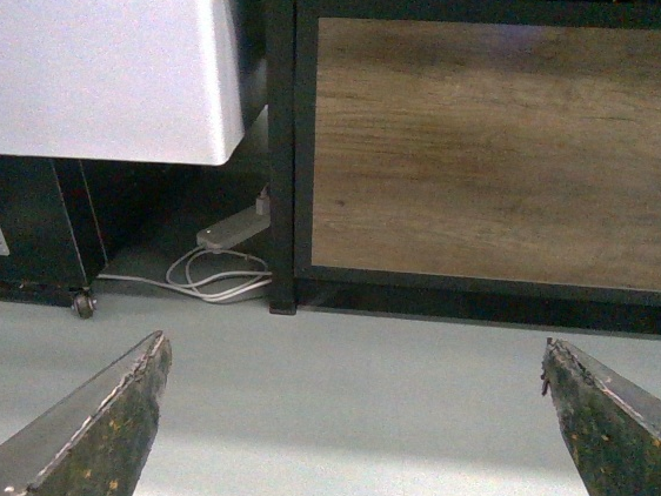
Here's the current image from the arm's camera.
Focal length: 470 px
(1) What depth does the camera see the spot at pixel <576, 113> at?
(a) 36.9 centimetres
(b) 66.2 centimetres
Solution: (b) 66.2 centimetres
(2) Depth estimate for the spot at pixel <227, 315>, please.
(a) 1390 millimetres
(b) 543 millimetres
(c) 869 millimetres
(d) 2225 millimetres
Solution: (c) 869 millimetres
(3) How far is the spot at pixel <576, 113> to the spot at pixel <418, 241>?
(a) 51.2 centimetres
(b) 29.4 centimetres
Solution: (b) 29.4 centimetres
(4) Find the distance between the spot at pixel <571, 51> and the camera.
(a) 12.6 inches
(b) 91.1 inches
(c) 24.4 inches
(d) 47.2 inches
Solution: (c) 24.4 inches
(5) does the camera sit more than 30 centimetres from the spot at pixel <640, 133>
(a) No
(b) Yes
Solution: (b) Yes
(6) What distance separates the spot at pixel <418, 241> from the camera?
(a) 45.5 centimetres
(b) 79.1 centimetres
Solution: (b) 79.1 centimetres
